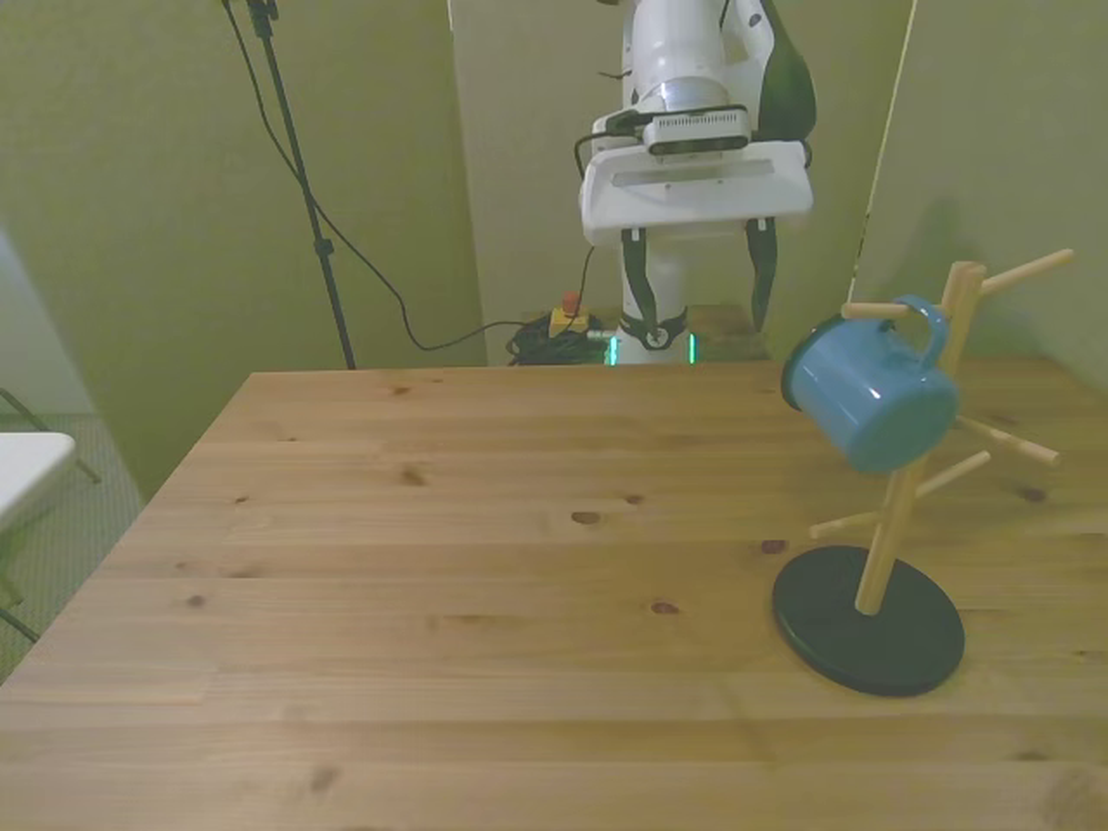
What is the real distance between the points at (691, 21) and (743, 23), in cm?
16.5
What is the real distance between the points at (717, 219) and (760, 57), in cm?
21.9
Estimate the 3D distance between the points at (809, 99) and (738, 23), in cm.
14.4
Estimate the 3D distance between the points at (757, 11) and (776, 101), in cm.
13.7
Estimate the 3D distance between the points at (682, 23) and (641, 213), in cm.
18.0
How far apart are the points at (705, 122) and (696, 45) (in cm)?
7.7
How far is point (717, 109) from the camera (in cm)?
58.5
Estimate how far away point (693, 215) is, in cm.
58.6
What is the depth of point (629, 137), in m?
0.599
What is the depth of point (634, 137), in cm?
59.9
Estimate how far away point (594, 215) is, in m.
0.592
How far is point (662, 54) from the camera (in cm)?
61.0
